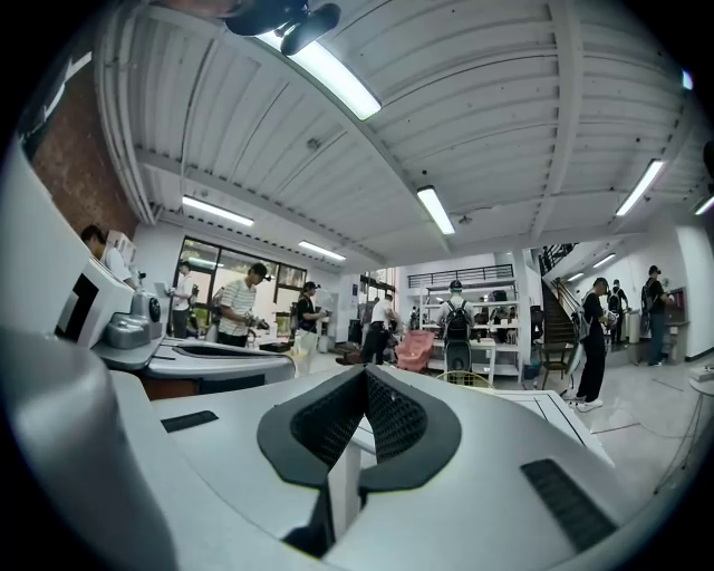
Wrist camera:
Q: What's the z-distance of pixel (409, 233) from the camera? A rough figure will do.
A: Maybe 3.27 m.
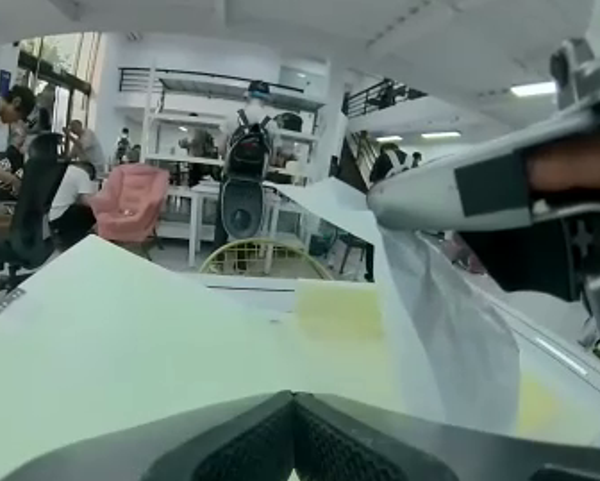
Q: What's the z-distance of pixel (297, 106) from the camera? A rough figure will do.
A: Maybe 3.11 m.
